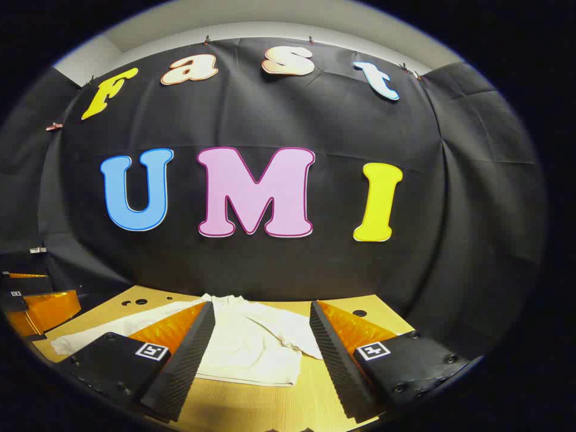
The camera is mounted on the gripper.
How far away from the viewer does the spot at pixel 296,269 sit (centimeters)? Answer in JSON.

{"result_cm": 65}

How far away from the viewer does the spot at pixel 155,287 sit (centimeters)? Answer in JSON.

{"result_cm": 64}

How far away from the viewer does the spot at pixel 384,214 sit (centimeters)? Answer in JSON.

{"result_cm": 64}

How far away from the viewer does the spot at pixel 206,182 sit (centimeters)? Answer in JSON.

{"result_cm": 53}

How far away from the viewer does the spot at pixel 327,239 sit (centimeters)? Answer in JSON.

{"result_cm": 63}

How far away from the viewer does the spot at pixel 252,219 sit (centimeters)? Answer in JSON.

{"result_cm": 57}

